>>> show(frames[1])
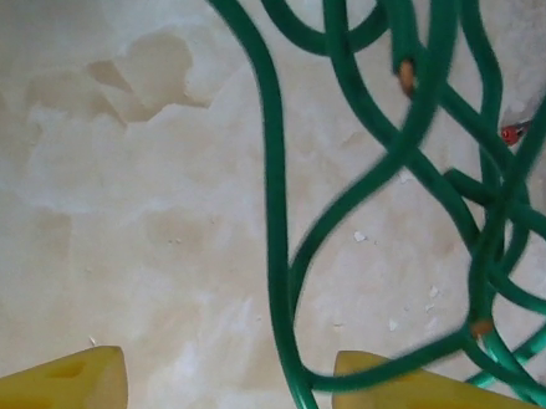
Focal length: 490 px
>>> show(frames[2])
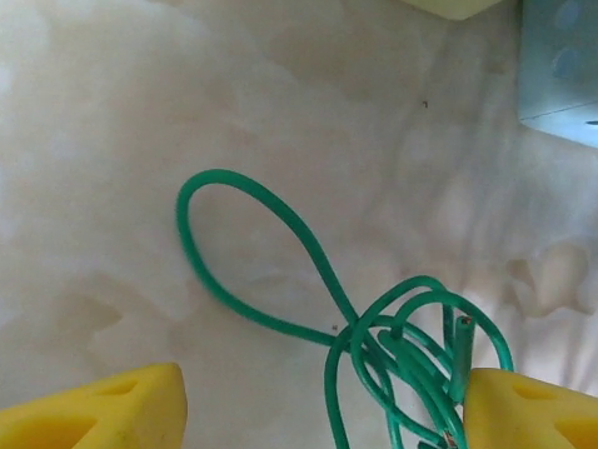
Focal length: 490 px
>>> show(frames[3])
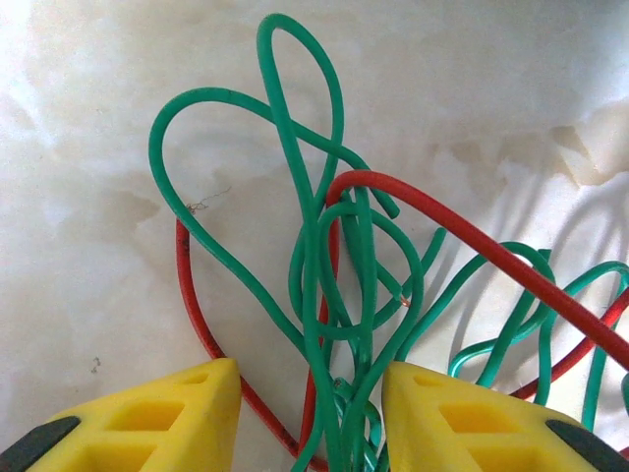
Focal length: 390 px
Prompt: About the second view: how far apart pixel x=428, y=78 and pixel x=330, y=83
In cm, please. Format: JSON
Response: {"value_cm": 3.5}

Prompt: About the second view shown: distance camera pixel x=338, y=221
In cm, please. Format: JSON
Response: {"value_cm": 13.9}

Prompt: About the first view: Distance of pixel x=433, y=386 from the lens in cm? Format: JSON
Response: {"value_cm": 7.8}

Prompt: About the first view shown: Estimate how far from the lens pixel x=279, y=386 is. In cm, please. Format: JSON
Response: {"value_cm": 19.6}

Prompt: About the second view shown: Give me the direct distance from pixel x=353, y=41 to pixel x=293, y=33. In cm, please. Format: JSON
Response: {"value_cm": 1.9}

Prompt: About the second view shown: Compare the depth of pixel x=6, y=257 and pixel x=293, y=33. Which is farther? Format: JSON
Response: {"value": "pixel x=293, y=33"}

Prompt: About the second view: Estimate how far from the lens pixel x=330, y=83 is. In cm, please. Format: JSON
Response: {"value_cm": 14.0}

